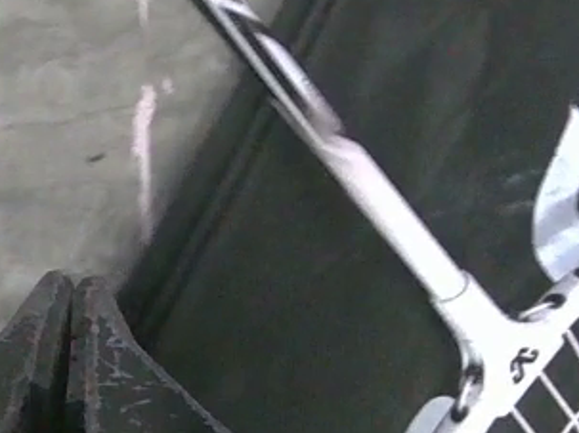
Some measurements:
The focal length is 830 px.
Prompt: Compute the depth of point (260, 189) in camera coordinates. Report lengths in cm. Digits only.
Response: 15.9

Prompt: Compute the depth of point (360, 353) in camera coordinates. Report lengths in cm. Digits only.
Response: 18.0

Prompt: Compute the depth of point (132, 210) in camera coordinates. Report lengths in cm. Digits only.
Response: 15.2

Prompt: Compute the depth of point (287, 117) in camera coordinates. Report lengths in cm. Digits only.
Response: 15.9

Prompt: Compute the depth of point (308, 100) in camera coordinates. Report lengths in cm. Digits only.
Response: 15.9

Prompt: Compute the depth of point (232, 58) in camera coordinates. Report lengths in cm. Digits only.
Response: 15.6

